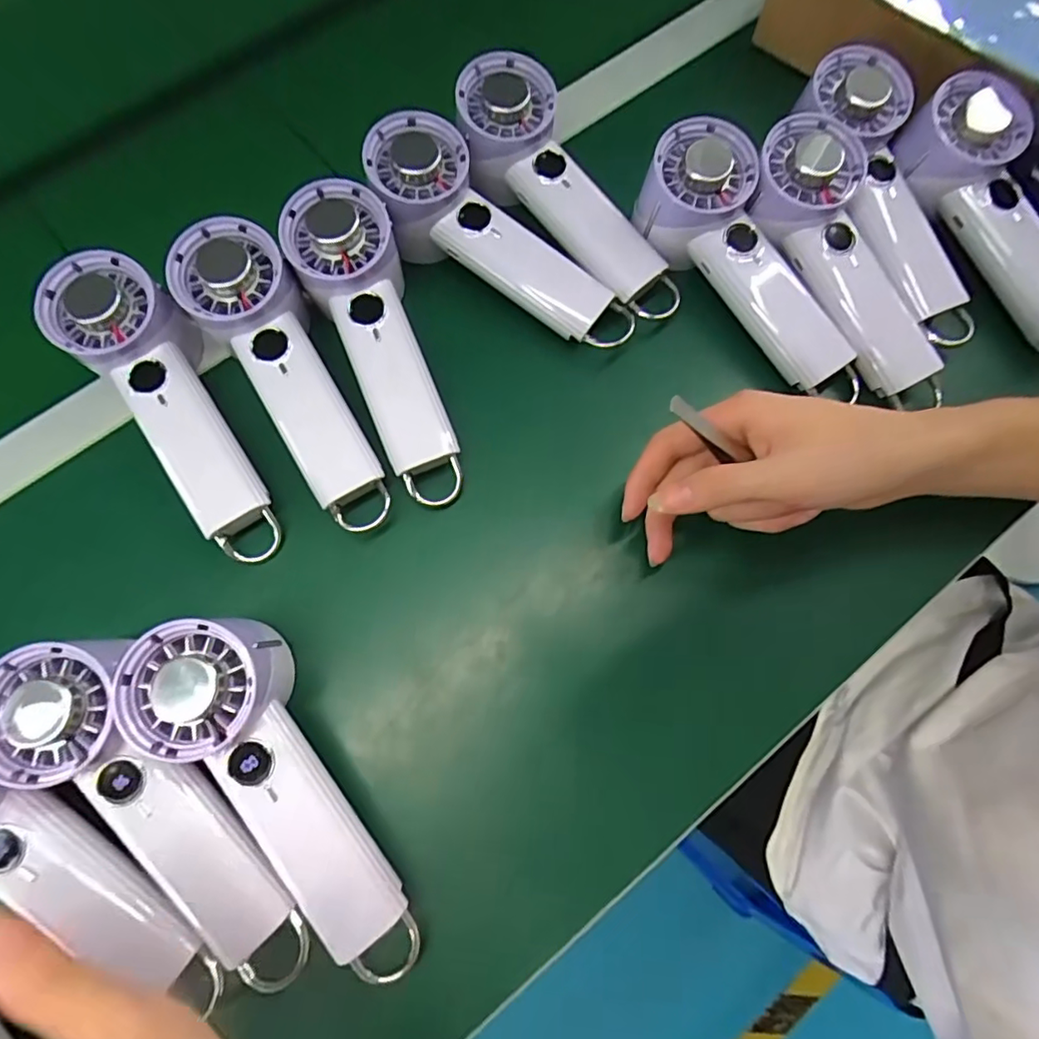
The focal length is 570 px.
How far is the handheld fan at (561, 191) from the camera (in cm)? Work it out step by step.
Edges: (486, 52), (652, 320)
True size ≈ 20.8 cm
Apparent size = √((652 - 486)² + (320 - 52)²) = 315 px
Depth = focal length · true size / apparent size = 570 · 20.8 / 315 = 37.6 cm
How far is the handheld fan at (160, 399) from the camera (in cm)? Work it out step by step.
Edges: (59, 260), (283, 539)
True size ≈ 21.1 cm
Apparent size = √((283 - 59)² + (539 - 260)²) = 358 px
Depth = focal length · true size / apparent size = 570 · 21.1 / 358 = 33.6 cm
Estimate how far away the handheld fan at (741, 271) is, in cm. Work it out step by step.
Edges: (681, 120), (814, 394)
True size ≈ 19.2 cm
Apparent size = √((814 - 681)² + (394 - 120)²) = 305 px
Depth = focal length · true size / apparent size = 570 · 19.2 / 305 = 35.9 cm
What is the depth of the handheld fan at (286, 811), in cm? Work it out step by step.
Edges: (130, 643), (419, 953)
True size ≈ 21.4 cm
Apparent size = √((419 - 130)² + (953 - 643)²) = 424 px
Depth = focal length · true size / apparent size = 570 · 21.4 / 424 = 28.8 cm
